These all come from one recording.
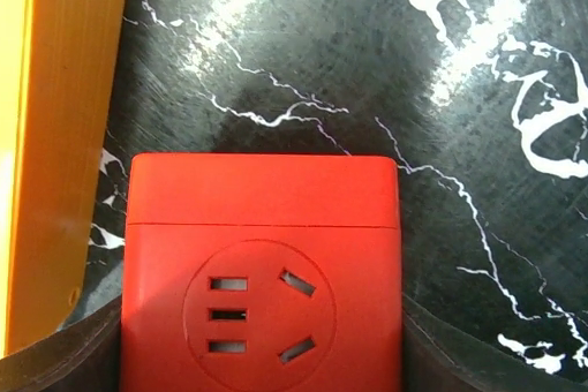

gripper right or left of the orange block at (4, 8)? Right
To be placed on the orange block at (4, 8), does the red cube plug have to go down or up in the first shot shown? Up
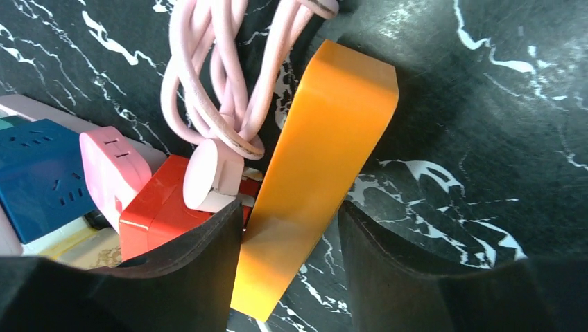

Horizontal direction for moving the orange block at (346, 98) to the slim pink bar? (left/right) Left
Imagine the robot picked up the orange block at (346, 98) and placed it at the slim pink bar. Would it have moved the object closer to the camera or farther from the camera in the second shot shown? Farther
